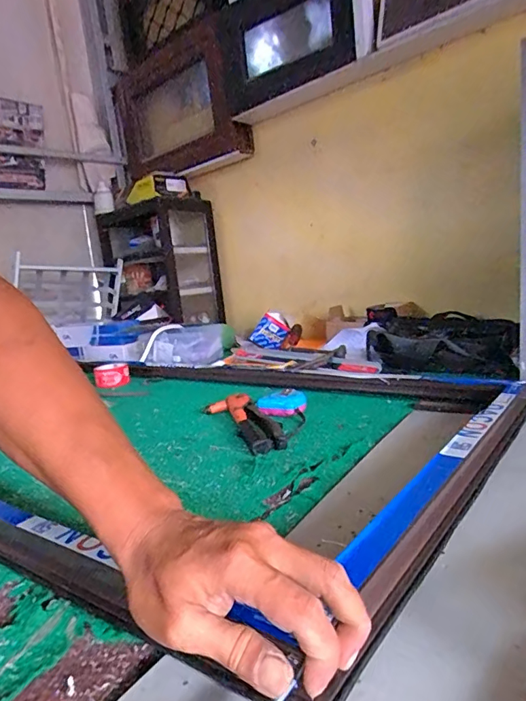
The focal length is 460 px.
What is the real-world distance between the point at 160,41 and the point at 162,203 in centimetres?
60.6

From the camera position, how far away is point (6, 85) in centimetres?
157.1

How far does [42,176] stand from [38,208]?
6.92 inches

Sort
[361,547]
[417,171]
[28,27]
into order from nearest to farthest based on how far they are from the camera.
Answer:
[361,547] → [417,171] → [28,27]

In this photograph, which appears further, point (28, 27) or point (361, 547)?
point (28, 27)

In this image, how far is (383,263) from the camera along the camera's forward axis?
1.29 m

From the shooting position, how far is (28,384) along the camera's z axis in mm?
313

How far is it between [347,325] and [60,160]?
114.8 cm

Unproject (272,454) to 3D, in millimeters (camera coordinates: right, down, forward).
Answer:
(12, 136, 609)

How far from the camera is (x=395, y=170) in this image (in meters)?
1.15

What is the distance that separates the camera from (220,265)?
1.64 m

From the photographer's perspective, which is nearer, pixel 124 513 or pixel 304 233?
pixel 124 513

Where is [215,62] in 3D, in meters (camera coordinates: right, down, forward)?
(-0.144, -0.866, 1.392)

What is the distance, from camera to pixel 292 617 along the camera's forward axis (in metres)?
0.24

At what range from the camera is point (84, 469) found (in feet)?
0.99

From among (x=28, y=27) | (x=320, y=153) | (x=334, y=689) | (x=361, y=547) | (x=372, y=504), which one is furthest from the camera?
(x=28, y=27)

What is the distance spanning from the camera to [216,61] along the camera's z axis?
4.564 feet

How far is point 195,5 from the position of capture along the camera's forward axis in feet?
4.78

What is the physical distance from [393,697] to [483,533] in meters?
0.20

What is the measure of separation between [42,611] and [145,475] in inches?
5.52

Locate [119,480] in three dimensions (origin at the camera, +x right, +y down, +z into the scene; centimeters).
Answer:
(-9.5, 8.6, 30.7)

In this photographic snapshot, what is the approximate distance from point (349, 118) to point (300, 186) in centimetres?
26.4

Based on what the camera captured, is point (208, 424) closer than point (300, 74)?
Yes
